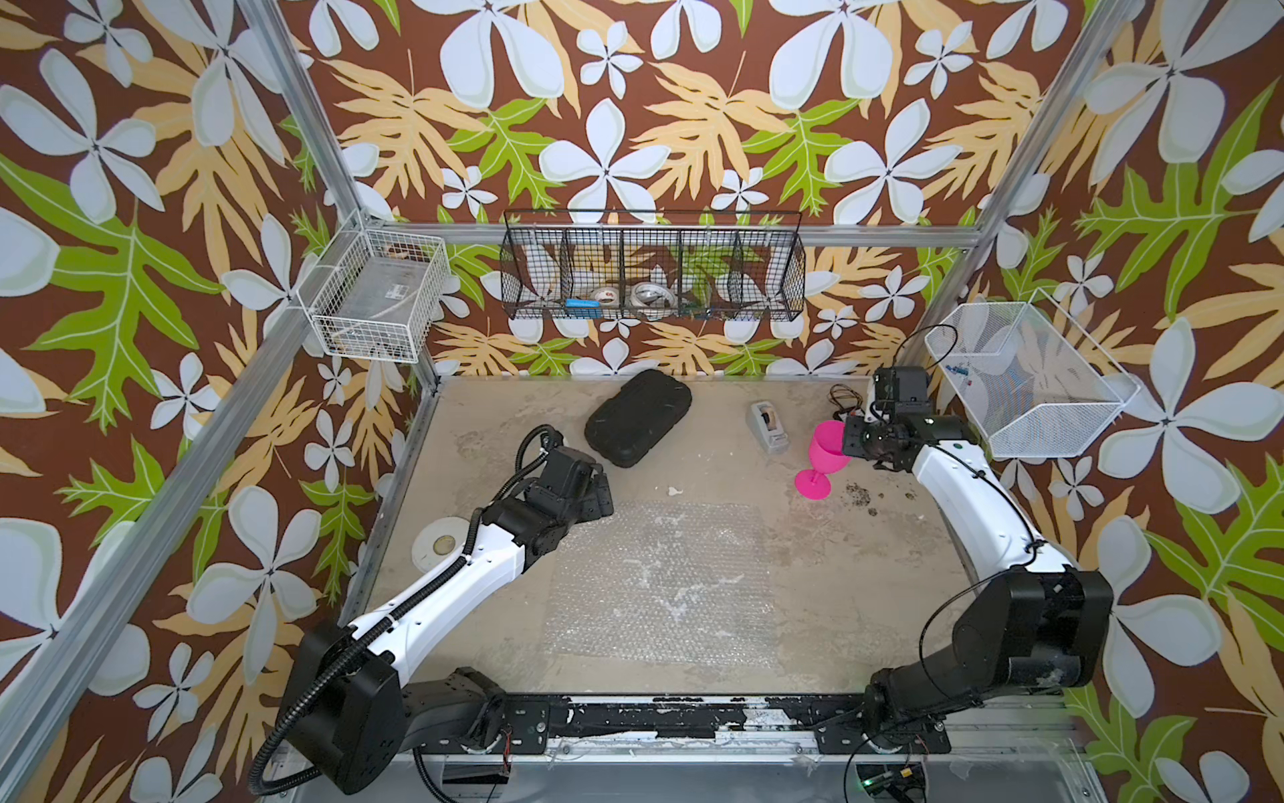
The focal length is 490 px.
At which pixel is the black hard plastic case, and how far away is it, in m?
(623, 429), 1.063 m
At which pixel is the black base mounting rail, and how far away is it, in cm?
(834, 725), 75.4 cm
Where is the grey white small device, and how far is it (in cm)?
(772, 432), 108.4 cm
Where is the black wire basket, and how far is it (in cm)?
(667, 265), 99.6 cm
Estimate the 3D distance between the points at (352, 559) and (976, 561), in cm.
101.3
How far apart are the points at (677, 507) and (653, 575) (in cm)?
15.1
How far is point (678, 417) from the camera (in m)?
1.13
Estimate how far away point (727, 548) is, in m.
0.95
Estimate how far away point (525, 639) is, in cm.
84.1
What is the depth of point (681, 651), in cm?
82.7
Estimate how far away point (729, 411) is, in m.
1.16
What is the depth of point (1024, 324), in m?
0.87
